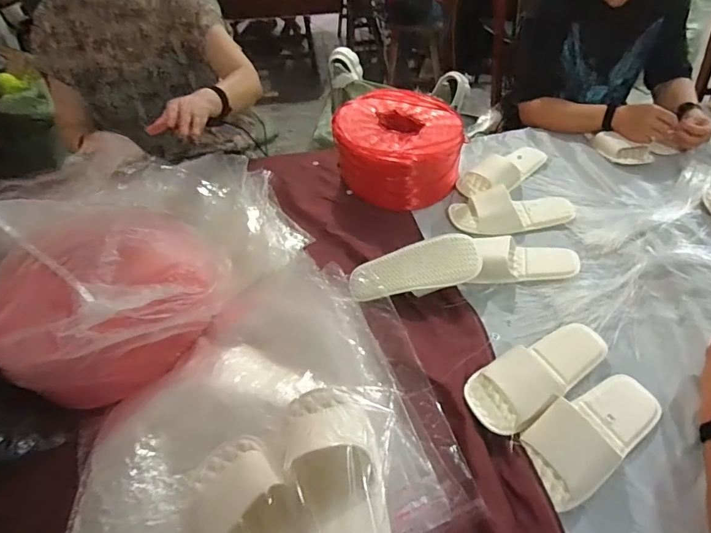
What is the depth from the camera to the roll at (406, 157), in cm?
99.1
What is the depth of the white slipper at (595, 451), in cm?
56.4
